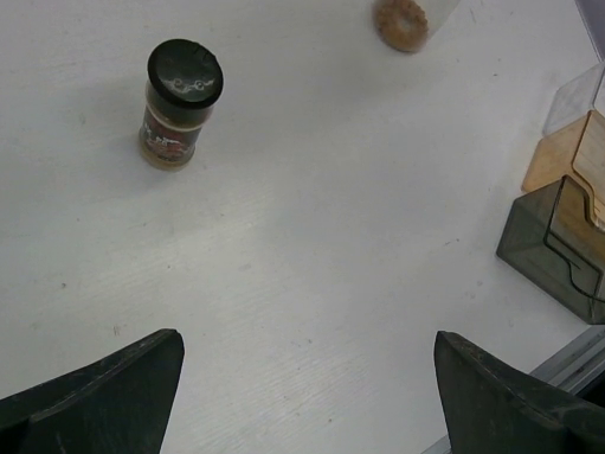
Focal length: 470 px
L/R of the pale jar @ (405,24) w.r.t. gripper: Right.
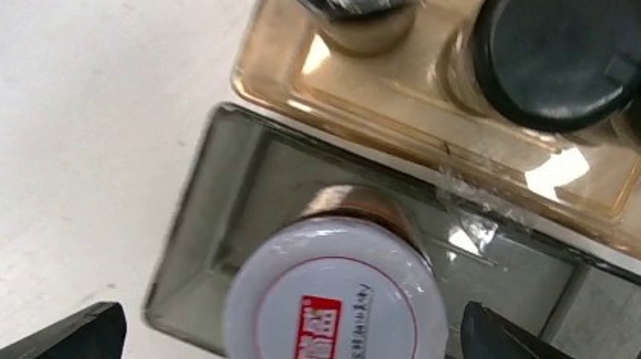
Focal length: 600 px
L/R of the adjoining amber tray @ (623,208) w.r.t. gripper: Right.
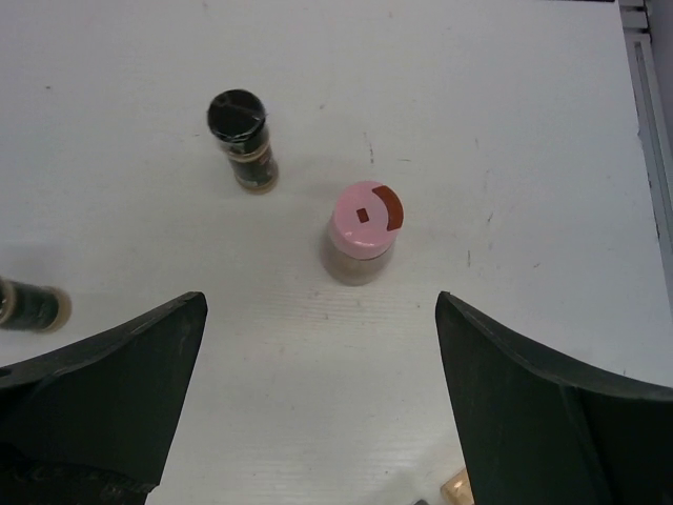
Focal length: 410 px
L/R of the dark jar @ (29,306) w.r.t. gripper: Left.
